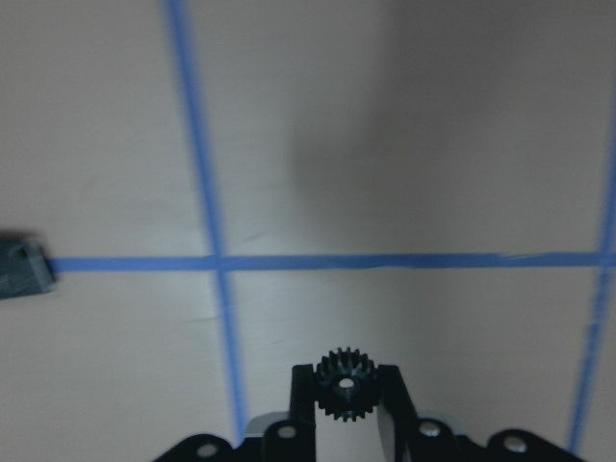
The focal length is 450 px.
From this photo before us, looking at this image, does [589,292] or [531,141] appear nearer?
[531,141]

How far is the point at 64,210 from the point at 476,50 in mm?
243

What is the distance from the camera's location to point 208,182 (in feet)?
0.82

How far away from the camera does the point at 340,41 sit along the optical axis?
0.23 m

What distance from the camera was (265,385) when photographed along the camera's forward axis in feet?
1.00

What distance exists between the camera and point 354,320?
0.938 ft

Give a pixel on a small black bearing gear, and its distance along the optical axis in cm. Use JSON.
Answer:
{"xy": [346, 383], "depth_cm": 15.7}

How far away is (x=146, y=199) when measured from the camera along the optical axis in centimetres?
25.6

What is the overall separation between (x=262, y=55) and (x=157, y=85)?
0.06 m

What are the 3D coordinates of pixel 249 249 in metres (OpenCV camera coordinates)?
(-0.038, 0.012, 0.268)

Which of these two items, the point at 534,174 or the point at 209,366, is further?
the point at 209,366

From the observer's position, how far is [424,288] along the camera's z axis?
27.7 cm

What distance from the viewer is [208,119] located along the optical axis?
9.44 inches

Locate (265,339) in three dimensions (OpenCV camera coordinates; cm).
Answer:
(-3.1, 7.1, 29.1)

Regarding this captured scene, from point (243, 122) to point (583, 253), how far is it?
215mm

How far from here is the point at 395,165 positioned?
249 mm

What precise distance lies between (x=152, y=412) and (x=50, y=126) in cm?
20.1

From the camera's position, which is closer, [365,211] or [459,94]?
[459,94]
